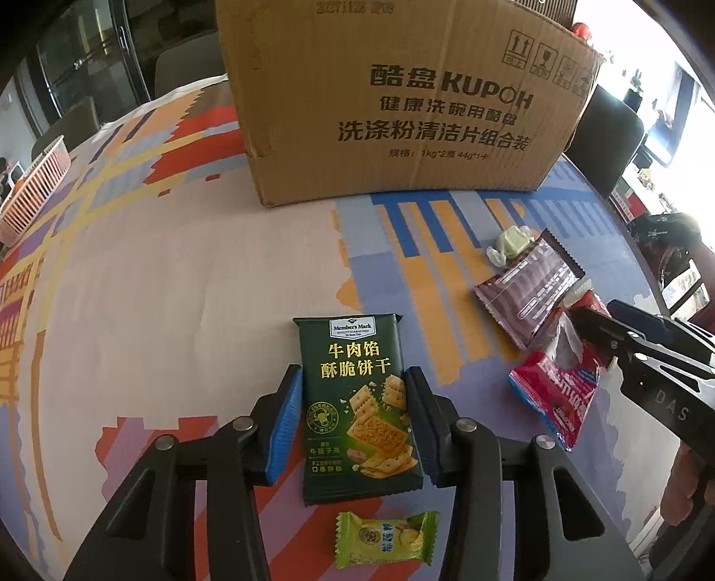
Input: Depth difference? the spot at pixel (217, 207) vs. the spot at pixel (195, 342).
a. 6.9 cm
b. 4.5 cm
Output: b.
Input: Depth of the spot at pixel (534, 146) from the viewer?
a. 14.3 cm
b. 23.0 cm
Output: a.
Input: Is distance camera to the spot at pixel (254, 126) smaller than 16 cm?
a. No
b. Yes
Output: b.
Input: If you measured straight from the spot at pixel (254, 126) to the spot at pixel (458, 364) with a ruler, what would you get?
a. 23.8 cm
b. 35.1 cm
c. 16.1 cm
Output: c.
